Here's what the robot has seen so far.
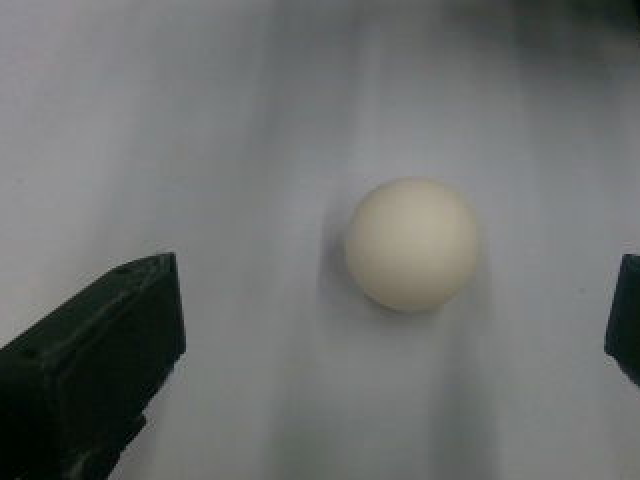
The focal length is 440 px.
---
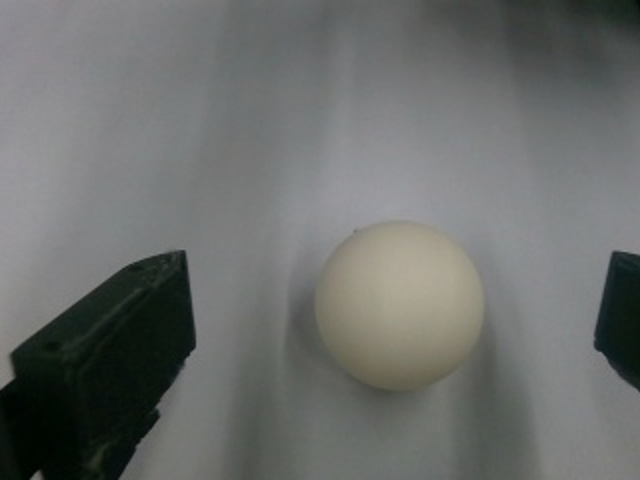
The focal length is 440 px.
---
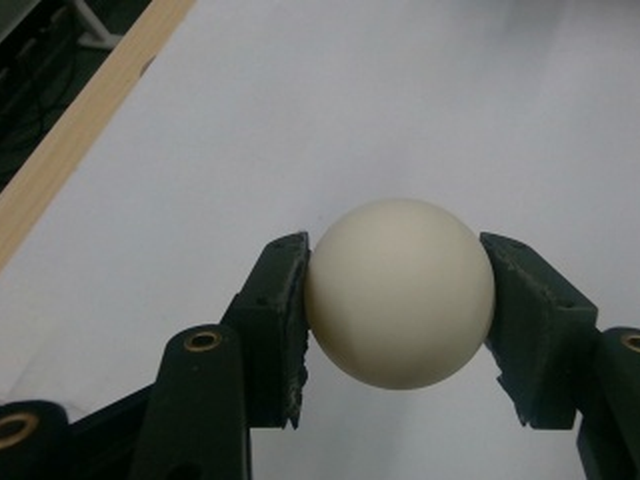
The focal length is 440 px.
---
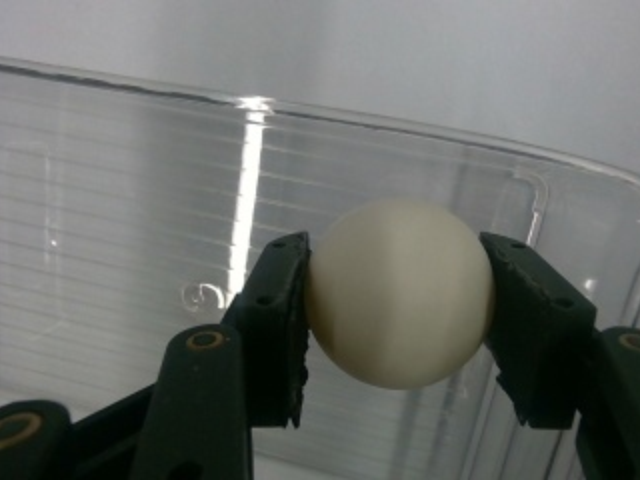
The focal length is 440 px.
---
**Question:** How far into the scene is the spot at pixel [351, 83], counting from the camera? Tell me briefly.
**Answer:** Approximately 16.0 centimetres.

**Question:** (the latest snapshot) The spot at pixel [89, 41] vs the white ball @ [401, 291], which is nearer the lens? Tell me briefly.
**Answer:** The white ball @ [401, 291].

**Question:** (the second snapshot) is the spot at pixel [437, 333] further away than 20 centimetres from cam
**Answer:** no

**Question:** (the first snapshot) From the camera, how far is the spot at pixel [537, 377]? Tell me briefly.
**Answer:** 13.0 centimetres or so.

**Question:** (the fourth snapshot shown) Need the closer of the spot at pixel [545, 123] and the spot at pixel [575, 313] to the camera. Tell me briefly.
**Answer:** The spot at pixel [575, 313], by the look of it.

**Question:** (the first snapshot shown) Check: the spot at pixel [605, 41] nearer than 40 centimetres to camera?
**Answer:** yes

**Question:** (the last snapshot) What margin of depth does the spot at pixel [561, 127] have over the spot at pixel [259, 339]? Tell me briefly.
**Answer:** About 7.6 centimetres.

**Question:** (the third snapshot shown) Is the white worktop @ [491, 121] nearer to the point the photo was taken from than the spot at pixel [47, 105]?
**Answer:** yes

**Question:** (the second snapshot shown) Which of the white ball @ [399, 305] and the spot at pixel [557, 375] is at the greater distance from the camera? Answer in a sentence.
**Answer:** The spot at pixel [557, 375] is further.

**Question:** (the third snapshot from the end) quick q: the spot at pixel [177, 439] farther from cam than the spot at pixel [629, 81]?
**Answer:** no

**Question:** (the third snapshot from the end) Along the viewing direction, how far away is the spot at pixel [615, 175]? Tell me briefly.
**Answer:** 14.0 centimetres from the camera.

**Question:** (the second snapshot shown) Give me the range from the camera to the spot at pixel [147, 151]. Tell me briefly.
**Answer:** 15.2 centimetres or so.

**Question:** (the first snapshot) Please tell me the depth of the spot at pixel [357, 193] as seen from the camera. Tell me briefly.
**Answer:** Estimated at 16.2 centimetres.

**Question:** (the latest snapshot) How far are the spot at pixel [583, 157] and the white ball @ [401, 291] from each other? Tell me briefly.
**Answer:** Around 11.2 centimetres, point to point.

